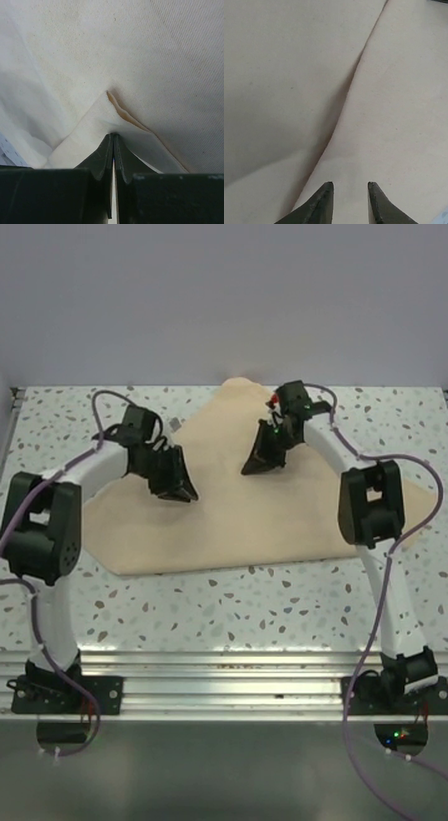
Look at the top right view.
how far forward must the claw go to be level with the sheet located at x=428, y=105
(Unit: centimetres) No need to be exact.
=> 10
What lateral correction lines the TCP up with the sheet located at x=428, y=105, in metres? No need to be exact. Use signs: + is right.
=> 0.07
